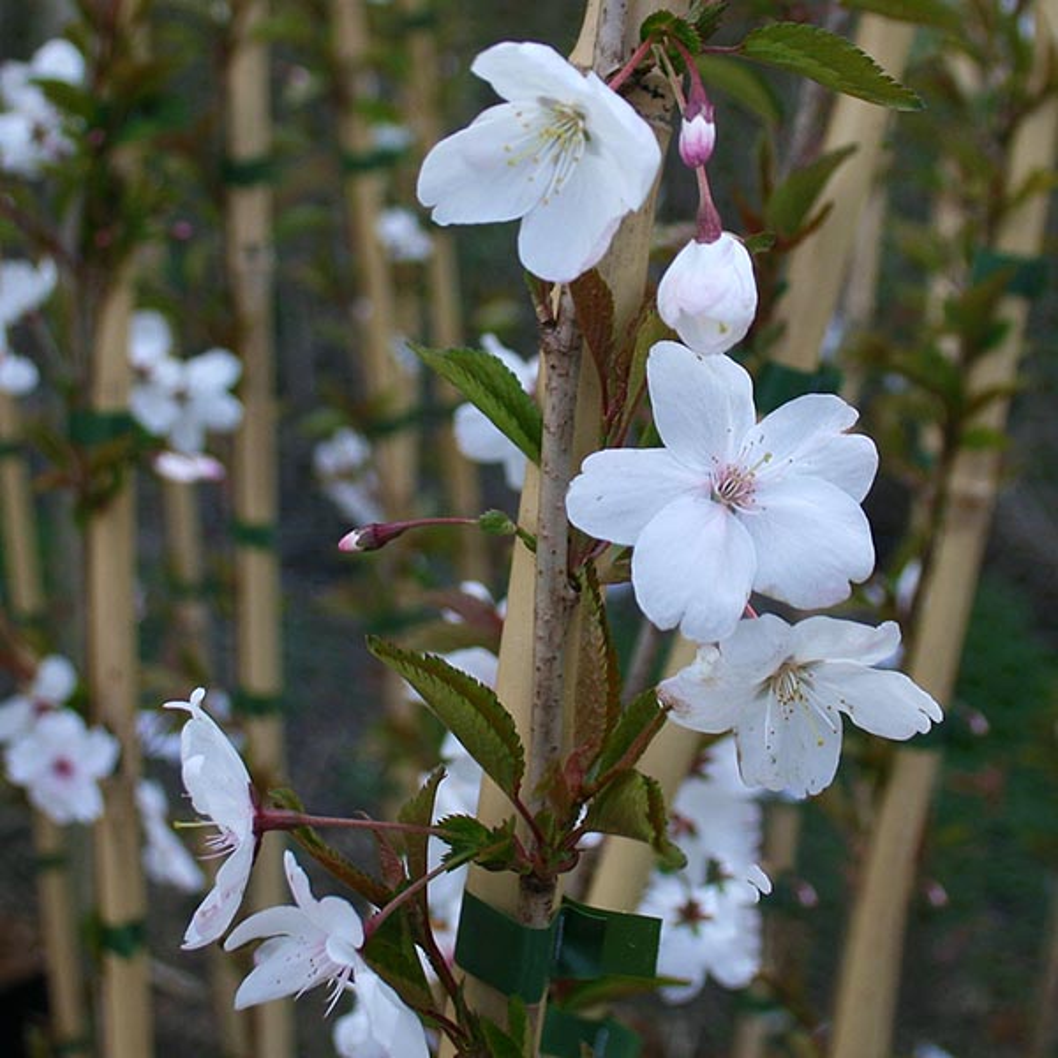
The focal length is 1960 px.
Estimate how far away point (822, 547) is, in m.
0.242
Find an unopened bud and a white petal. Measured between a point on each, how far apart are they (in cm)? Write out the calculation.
Unopened bud: pixel (372, 536), depth ≈ 26.8 cm
White petal: pixel (693, 570), depth ≈ 23.8 cm
Gap across the image ≈ 4.1 cm
Depth gap = 26.8 - 23.8 = 3.0 cm
Straight-line distance = sqrt(gap across the image^2 + depth gap^2) = sqrt(4.1^2 + 3.0^2) = 5.1 cm
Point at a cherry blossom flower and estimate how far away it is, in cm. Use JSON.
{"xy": [732, 498], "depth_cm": 24.9}
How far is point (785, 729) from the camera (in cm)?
26.4
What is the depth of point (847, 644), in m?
0.253
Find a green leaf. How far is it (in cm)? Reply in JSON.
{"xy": [595, 672], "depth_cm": 27.2}
